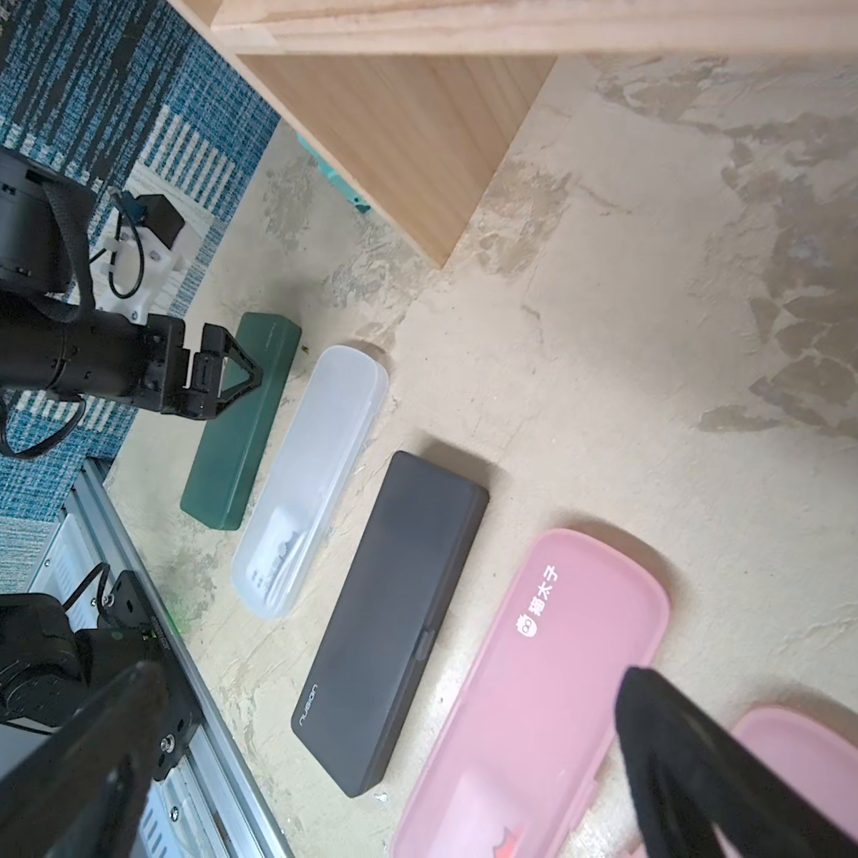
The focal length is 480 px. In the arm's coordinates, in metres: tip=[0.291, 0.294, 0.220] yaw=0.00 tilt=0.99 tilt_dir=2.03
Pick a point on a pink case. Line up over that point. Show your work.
Pink case: pixel (504, 791)
Where the gripper would land: (605, 663)
Error right in the picture ≈ -0.060 m
Error up in the picture ≈ -0.059 m
Picture right, in the arm's axes = (cos(yaw), sin(yaw)) = (cos(0.00), sin(0.00)) = (1.000, 0.000)
Picture up, in the arm's axes = (-sin(yaw), cos(yaw)) = (0.000, 1.000)
Move = error right × picture right + error up × picture up = -0.060 × (1.000, 0.000) + (-0.059) × (0.000, 1.000) = (-0.060, -0.059) m
Goal = tip + move = (0.291, 0.294) + (-0.060, -0.059) = (0.231, 0.235) m
Distance to move = √((-0.060)² + (-0.059)²) = 0.084 m
Lined up already (within 0.02 m)? 0.084 ≥ 0.02, so no
